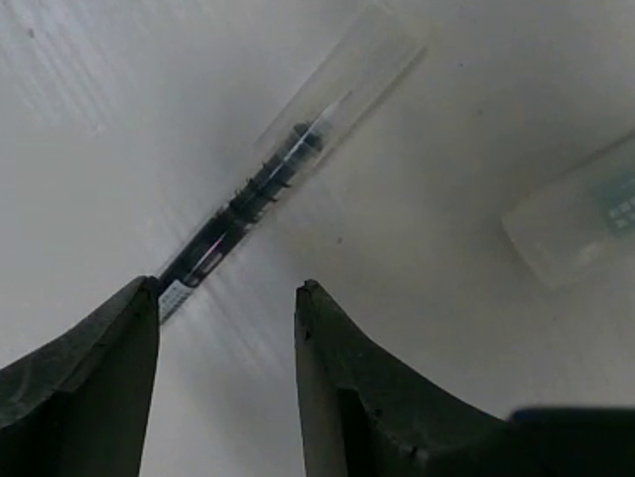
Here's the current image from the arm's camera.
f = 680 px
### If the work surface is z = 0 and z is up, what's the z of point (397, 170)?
~0.0 inches

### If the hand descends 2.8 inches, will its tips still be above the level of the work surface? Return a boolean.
false

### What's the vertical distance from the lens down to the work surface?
~6.1 inches

